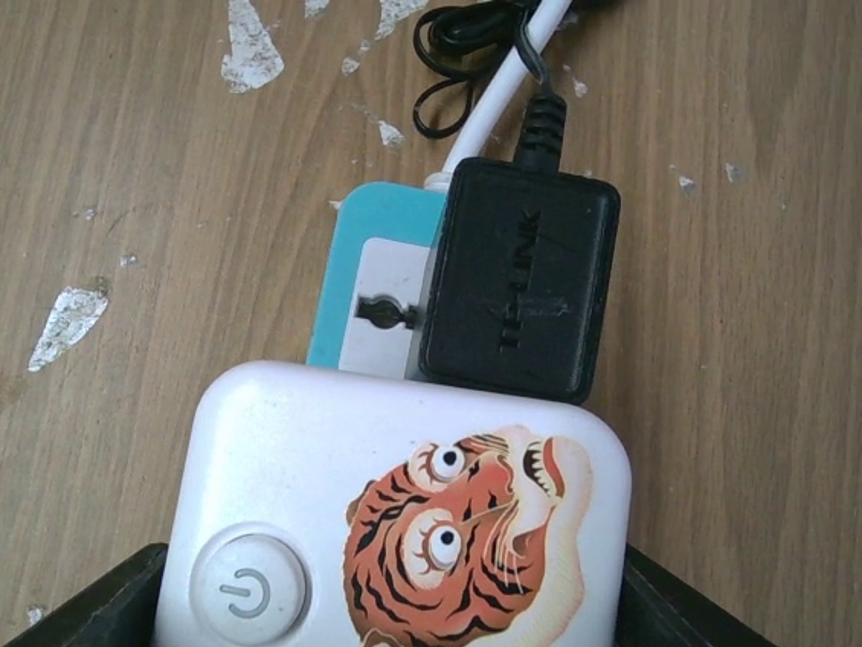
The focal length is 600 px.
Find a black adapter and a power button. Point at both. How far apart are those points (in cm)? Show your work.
Black adapter: at (511, 313), depth ≈ 8.7 cm
Power button: at (246, 583), depth ≈ 7.0 cm
Offset across the image ≈ 4.8 cm
Depth offset = 8.7 − 7.0 = 1.7 cm
Straight-line distance = √(offset across the image² + depth offset²) = √(4.8² + 1.7²) = 5.1 cm
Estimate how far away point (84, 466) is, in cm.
16.0
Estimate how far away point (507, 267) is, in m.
0.088
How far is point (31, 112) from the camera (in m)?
0.173
